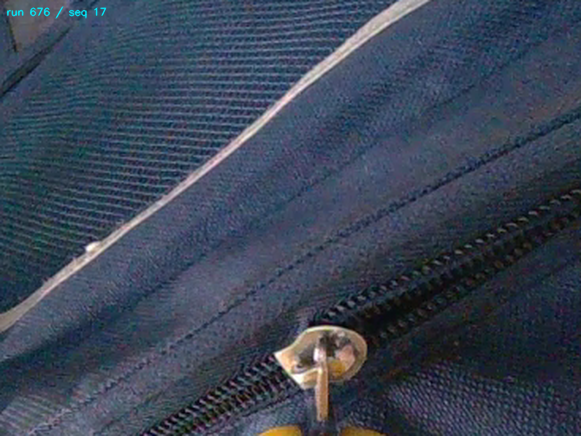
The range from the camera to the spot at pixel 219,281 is 9.9 centimeters.
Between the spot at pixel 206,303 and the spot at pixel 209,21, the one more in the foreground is the spot at pixel 206,303.
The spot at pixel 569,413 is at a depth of 8.5 centimeters.
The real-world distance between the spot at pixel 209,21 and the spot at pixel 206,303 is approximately 9.3 centimeters.
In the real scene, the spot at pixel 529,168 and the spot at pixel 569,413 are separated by 3.5 centimeters, point to point.
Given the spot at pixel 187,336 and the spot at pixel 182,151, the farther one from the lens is the spot at pixel 182,151.
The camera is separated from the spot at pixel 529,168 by 8.5 centimeters.
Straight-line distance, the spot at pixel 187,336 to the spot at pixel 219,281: 1.0 centimeters.
